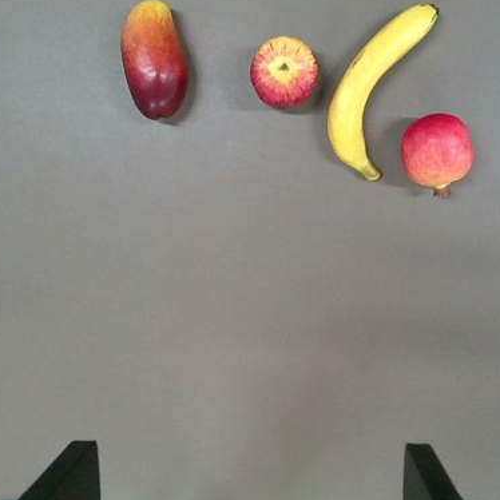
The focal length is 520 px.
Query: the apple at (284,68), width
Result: 0.070 m
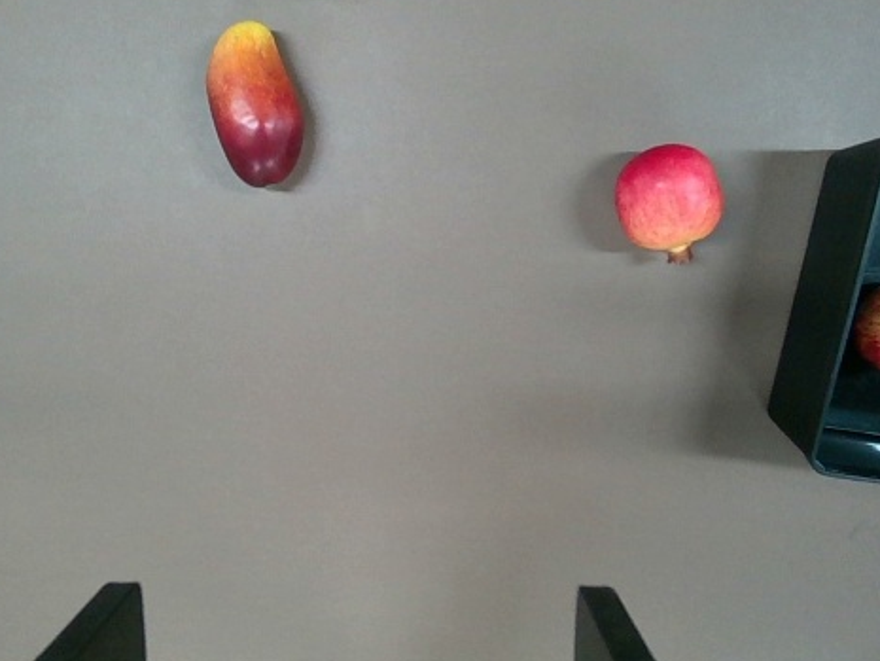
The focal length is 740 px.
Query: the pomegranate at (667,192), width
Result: 0.077 m
